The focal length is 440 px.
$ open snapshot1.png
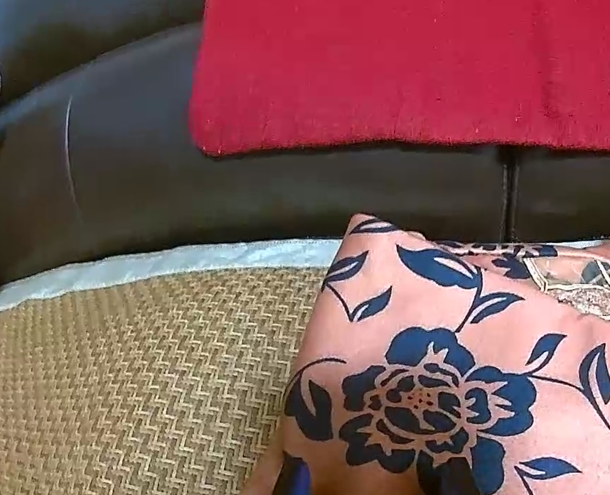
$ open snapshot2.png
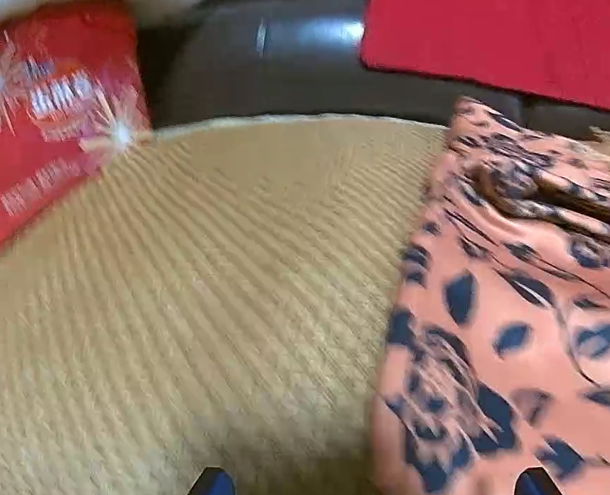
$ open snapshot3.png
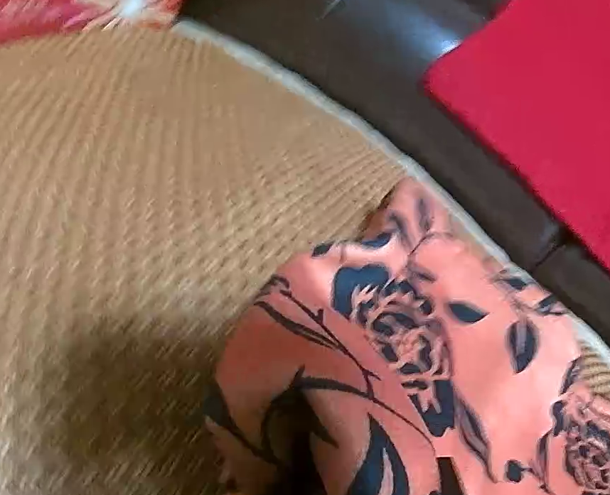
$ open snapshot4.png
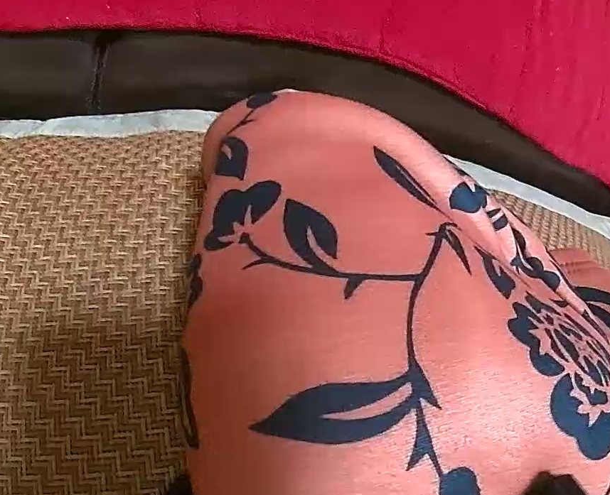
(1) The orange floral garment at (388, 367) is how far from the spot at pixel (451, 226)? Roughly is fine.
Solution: It comes to 64mm.
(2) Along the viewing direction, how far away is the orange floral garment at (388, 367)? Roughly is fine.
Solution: 97mm.
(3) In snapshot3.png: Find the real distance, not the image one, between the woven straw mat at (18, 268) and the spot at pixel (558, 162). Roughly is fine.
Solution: I get 424mm.
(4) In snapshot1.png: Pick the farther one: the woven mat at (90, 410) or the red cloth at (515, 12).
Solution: That would be the red cloth.
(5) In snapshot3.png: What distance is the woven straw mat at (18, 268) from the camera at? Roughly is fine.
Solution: The depth is 139mm.
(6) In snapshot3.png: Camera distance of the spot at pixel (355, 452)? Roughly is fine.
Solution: 76mm or so.
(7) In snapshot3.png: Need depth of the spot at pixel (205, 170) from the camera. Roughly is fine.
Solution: I'd say 221mm.
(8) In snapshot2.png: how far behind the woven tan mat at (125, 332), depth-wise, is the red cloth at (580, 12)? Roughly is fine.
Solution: Just about 245mm.
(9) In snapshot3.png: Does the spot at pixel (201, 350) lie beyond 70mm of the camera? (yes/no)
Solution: Yes
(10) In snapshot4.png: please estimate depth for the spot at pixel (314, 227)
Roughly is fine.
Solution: I'd say 127mm.
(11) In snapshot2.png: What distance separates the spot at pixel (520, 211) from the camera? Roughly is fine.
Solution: 251mm, roughly.
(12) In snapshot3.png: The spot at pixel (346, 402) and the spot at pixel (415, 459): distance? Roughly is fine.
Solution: 19mm or so.
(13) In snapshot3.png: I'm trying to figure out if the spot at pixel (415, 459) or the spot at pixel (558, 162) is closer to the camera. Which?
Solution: The spot at pixel (415, 459) sits closer.
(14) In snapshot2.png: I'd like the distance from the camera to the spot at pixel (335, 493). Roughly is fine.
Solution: Approximately 128mm.
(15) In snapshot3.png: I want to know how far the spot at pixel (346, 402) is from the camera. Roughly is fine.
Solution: 82mm.
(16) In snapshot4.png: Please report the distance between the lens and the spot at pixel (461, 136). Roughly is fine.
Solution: Roughly 398mm from the viewpoint.
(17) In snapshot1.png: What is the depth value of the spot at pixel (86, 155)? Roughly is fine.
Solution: 314mm, roughly.
